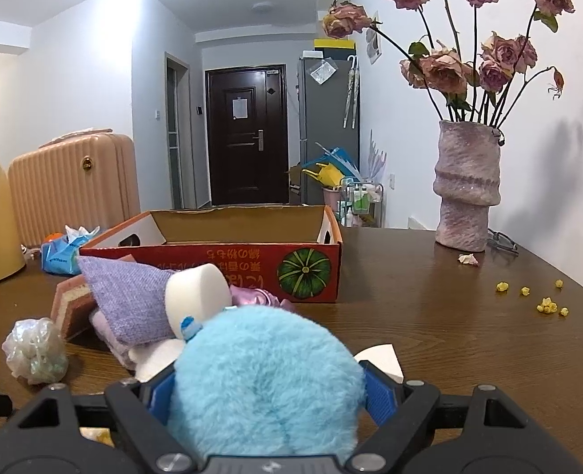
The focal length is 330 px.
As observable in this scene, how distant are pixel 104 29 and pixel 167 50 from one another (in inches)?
37.92

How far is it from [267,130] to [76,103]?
109.88 inches

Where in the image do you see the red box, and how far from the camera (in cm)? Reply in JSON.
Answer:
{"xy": [227, 255], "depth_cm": 36.1}

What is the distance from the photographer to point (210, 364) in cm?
10.7

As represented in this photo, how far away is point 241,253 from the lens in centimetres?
35.9

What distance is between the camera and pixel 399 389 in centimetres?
9.5

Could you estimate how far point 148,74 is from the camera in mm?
2790

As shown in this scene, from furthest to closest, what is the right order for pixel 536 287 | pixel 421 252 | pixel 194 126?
1. pixel 194 126
2. pixel 421 252
3. pixel 536 287

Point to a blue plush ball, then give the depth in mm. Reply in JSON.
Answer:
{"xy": [268, 388], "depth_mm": 103}

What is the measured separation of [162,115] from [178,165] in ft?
2.553

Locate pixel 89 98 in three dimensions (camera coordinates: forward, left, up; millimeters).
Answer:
(2462, 1808, 1365)

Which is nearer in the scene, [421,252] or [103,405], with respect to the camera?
[103,405]

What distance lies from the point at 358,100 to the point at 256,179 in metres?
2.385

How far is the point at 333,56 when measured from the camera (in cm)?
286.8

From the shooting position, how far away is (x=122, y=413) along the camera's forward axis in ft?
0.214

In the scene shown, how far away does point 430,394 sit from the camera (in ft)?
0.271

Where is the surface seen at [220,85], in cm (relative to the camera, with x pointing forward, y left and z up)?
(452.4, 101.2, 230.1)

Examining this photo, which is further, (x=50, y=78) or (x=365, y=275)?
(x=50, y=78)

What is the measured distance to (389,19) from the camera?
5.259 feet
